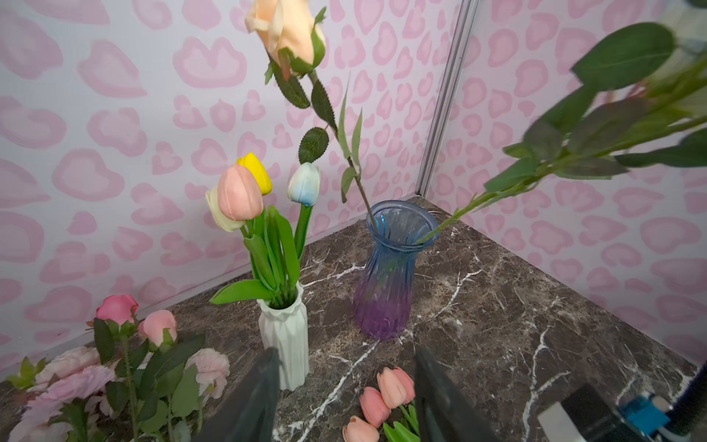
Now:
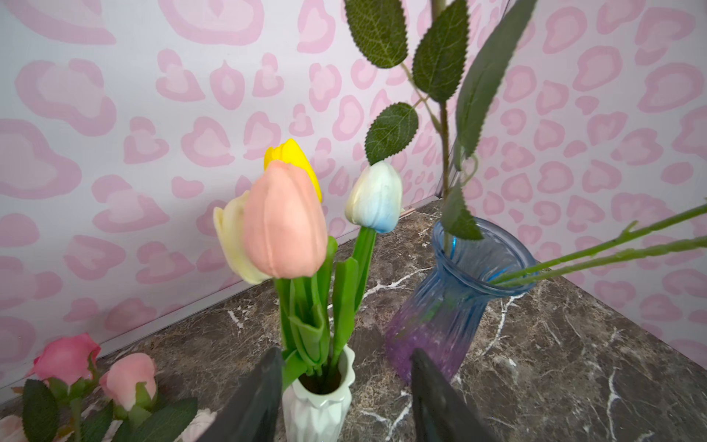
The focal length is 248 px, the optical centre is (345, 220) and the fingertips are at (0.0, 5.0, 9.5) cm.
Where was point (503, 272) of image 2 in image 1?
[419, 234]
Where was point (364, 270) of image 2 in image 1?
[303, 229]
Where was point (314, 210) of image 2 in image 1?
[250, 186]
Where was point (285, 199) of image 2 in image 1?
[234, 181]
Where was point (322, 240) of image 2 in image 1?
[255, 200]
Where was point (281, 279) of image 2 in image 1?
[241, 224]
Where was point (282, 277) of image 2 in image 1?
[237, 219]
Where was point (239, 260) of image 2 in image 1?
[218, 216]
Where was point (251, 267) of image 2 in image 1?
[223, 217]
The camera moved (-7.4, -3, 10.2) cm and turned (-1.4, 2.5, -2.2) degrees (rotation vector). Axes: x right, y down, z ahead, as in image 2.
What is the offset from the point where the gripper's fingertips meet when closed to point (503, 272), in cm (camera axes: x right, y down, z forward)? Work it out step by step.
Match in image 1: (419, 234)
Lens distortion: small
Without the rotation = (419, 234) rotated by (1.4, -2.5, 2.2) degrees = (407, 230)
Parallax in x = 407 - 503 = -96 px
Pixels from centre = 407 - 345 = 62 px
Depth = (focal length * move right - pixels from centre * move ahead) / parallax = (248 * (-7.4) - 62 * 10.2) / (-96) = (-1835.2 - 632.4) / (-96) = -2467.6 / (-96) = 25.7 cm
Right of the camera ~ 16.4 cm
Down from the camera ~ 5.1 cm
From the fingertips = (right, down, depth) - fingertips = (16.4, 5.1, 25.7) - (0.0, 5.0, 9.5) = (16.4, 0.1, 16.2) cm
If I closed now, would that point be between the fingertips? no
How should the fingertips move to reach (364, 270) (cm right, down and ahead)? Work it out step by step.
Match in image 1: (303, 229)
Lens distortion: small
Without the rotation = (303, 229) rotated by (1.4, -2.5, 2.2) degrees = (292, 221)
Parallax in x = 292 - 364 = -72 px
Pixels from centre = 292 - 345 = -53 px
Depth = (focal length * move right - pixels from centre * move ahead) / parallax = (248 * (-7.4) - (-53) * 10.2) / (-72) = (-1835.2 - (-540.6)) / (-72) = -1294.6 / (-72) = 18.0 cm
Right of the camera ~ 1.4 cm
Down from the camera ~ 3.4 cm
From the fingertips = (right, down, depth) - fingertips = (1.4, 3.4, 18.0) - (0.0, 5.0, 9.5) = (1.4, -1.6, 8.5) cm
If I closed now, would that point be between the fingertips? no
